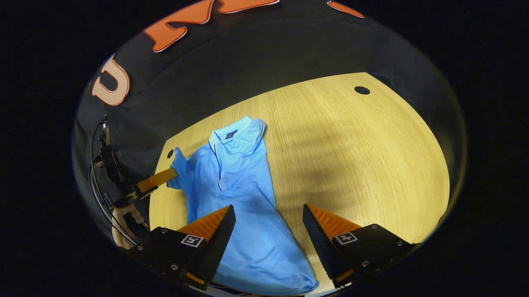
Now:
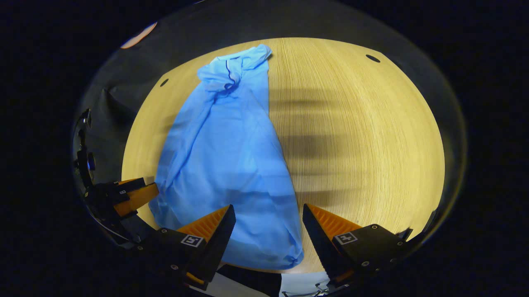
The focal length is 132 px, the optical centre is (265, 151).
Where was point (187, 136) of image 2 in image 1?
hidden
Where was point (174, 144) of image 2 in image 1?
hidden
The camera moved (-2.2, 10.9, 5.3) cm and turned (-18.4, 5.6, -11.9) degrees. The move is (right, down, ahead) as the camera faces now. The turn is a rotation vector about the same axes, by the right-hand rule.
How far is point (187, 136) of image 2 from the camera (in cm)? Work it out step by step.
Same point in image 1: hidden, so can't triangulate
Depth ~ 21.9 cm
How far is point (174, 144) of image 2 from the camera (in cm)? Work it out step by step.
Same point in image 1: hidden, so can't triangulate
Depth ~ 22.9 cm
